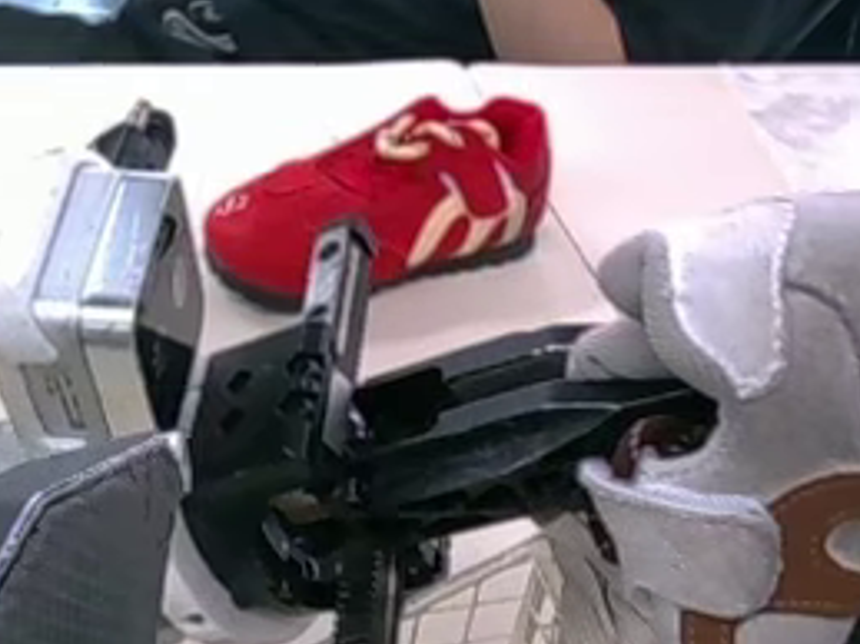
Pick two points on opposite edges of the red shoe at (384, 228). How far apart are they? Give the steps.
True span ~ 6.9 cm
Endpoints: (365, 135), (396, 284)
Apparent span = sqrt((396 - 365)**2 + (284 - 135)**2) = 152 px
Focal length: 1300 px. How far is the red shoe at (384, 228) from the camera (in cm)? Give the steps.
Depth = focal length * true span / apparent span = 1300 * 6.9 / 152 = 59.0 cm
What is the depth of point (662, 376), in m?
0.235
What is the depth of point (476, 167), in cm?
56.4
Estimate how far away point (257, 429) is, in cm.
25.0
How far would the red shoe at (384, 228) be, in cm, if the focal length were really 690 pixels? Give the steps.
Depth = focal length * true span / apparent span = 690 * 6.9 / 152 = 31.3 cm
